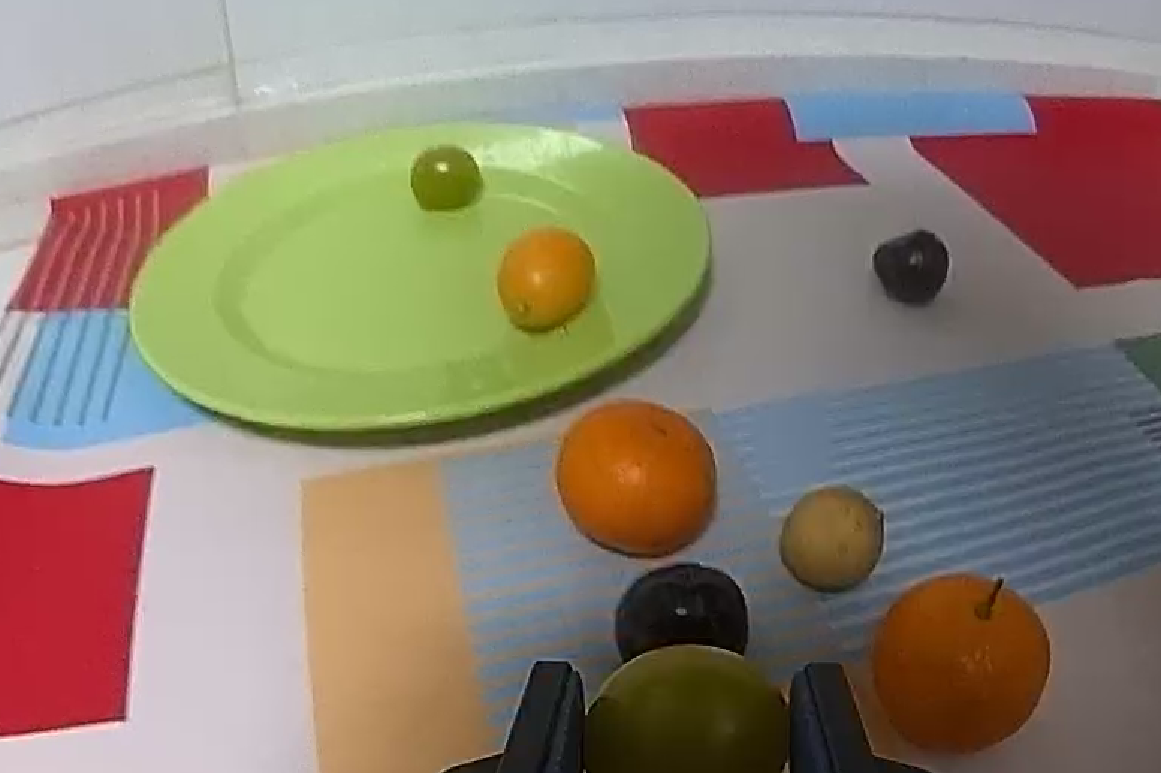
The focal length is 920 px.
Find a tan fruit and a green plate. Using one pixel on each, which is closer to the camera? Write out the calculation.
Tan fruit: at (832, 537), depth ≈ 22.4 cm
Green plate: at (308, 301), depth ≈ 32.0 cm
Depths: 22.4 < 32.0
Closer to the camera: tan fruit
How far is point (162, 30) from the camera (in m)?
0.352
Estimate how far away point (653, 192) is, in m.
0.366
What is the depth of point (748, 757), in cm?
11.6
